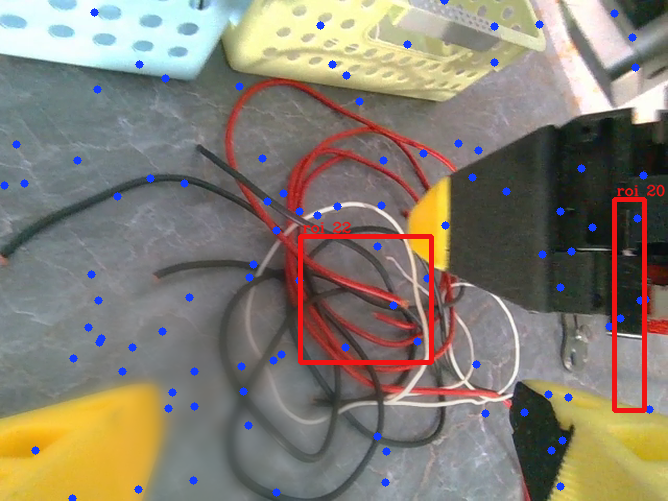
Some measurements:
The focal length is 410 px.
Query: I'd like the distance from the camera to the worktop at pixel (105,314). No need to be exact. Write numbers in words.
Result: sixteen centimetres
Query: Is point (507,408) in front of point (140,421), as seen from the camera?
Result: no
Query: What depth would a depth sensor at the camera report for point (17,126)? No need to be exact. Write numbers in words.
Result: sixteen centimetres
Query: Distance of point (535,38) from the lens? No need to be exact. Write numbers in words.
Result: twenty-seven centimetres
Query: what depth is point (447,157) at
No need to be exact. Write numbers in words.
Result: thirty-two centimetres
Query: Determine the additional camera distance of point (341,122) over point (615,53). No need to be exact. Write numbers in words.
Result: thirteen centimetres
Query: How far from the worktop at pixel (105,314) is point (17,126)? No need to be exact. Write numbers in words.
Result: eight centimetres
